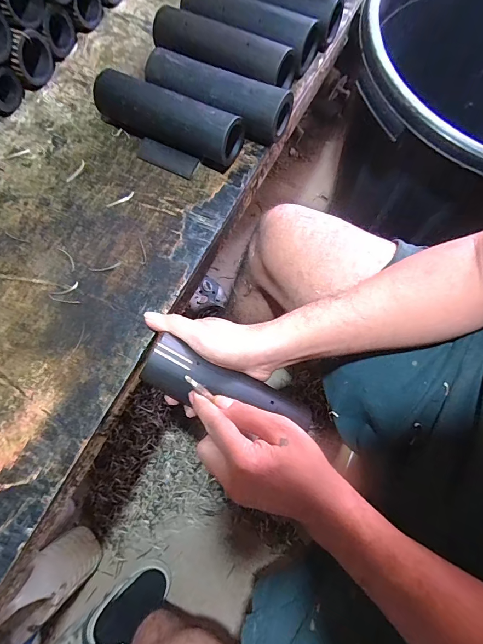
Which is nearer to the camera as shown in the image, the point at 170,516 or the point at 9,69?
the point at 9,69

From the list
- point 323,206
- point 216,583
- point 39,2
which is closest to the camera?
point 39,2

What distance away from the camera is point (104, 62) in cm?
48.8

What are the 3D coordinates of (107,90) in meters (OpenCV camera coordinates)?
(-0.156, -0.270, 0.406)

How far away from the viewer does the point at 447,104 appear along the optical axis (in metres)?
0.776

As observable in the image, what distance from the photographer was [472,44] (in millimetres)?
675

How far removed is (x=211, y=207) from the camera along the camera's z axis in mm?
411

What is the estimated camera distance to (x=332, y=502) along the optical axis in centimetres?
27.8

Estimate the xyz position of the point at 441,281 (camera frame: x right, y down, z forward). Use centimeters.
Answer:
(18.7, -3.8, 32.7)

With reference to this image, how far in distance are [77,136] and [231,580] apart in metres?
0.876

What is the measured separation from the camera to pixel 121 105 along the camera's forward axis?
409 millimetres

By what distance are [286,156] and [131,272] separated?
82.1 cm

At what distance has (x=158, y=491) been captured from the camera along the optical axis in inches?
31.03

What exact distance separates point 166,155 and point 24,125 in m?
0.198

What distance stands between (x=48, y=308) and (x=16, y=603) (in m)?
0.490

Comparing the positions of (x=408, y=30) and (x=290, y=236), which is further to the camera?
(x=408, y=30)

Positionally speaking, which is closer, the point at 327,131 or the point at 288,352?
the point at 288,352

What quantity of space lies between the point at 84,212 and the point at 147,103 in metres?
0.144

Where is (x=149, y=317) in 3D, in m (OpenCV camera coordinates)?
(-0.094, -0.005, 0.358)

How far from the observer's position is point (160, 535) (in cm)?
77.8

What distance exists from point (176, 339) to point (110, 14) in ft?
1.707

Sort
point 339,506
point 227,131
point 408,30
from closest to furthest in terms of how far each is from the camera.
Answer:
point 339,506 → point 227,131 → point 408,30

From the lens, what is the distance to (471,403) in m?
0.351
